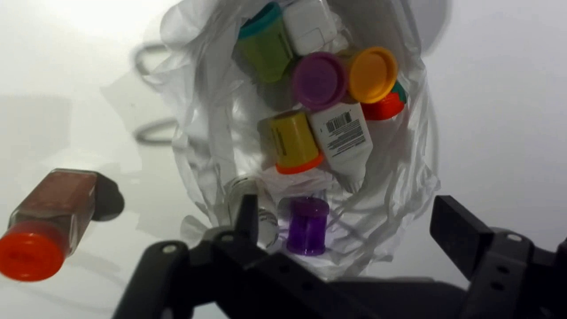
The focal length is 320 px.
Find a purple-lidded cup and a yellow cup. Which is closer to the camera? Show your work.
Purple-lidded cup: pixel (320, 80), depth: about 29.2 cm
Yellow cup: pixel (294, 139), depth: about 32.2 cm
Depths: 29.2 < 32.2
Answer: purple-lidded cup
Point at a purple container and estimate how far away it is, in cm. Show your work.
Pixel: (307, 230)
Endpoints: (304, 255), (310, 197)
Apparent size = sqrt((310 - 304)^2 + (255 - 197)^2) = 58 px
Physical size: about 6.5 cm
Depth = focal length * physical size / apparent size = 320 * 6.5 / 58 = 35.9 cm
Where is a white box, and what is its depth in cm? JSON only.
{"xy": [309, 26], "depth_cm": 29.3}
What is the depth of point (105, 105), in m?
0.305
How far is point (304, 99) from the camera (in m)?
0.296
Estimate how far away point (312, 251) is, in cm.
36.1
